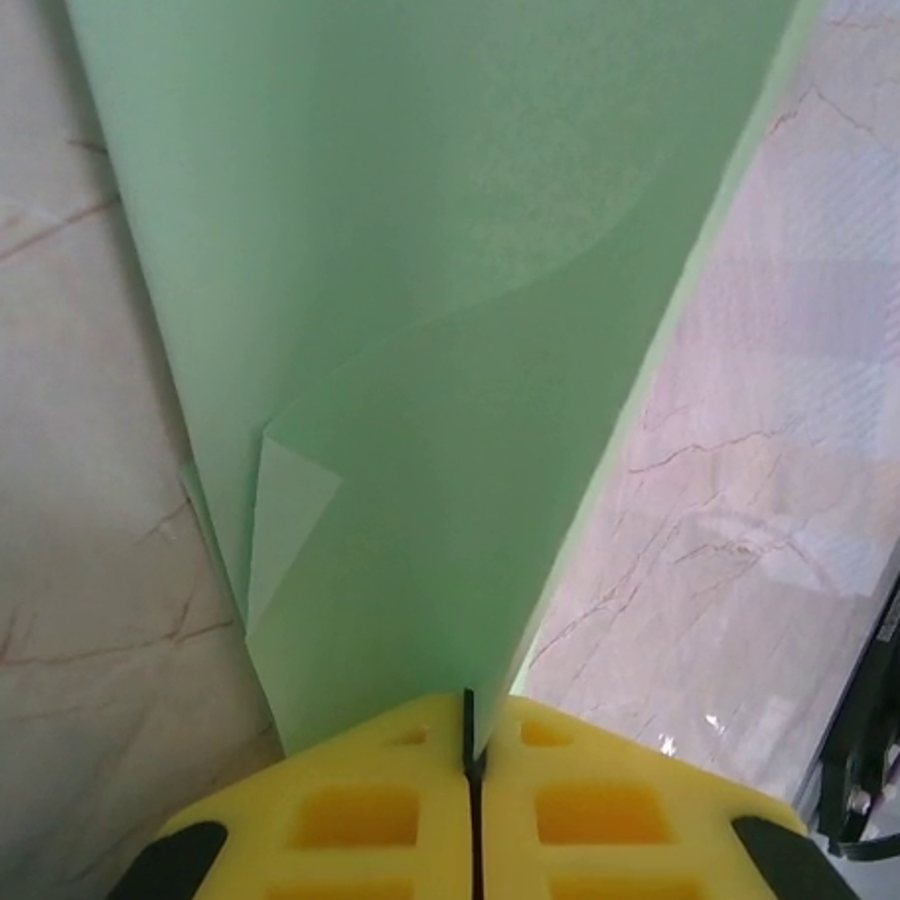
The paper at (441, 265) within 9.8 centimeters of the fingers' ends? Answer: yes
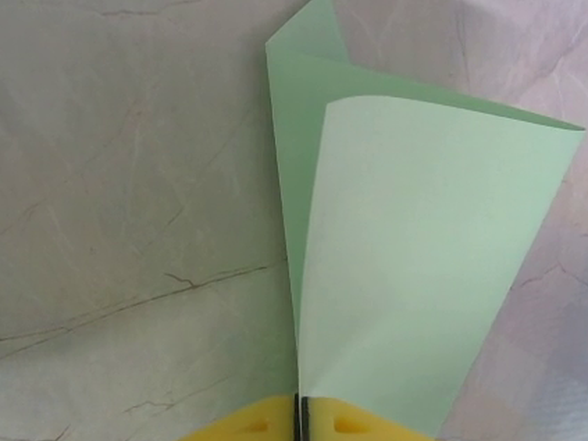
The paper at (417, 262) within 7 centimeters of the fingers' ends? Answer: yes
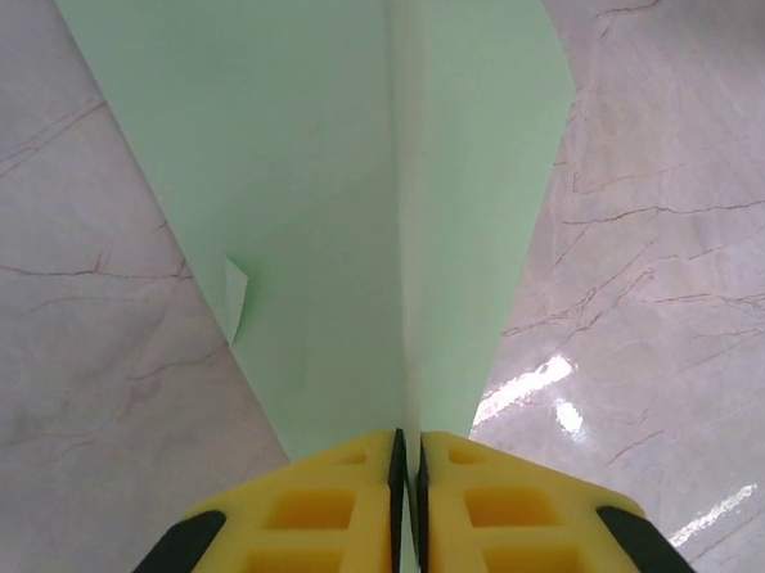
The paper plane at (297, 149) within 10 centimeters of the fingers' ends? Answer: yes
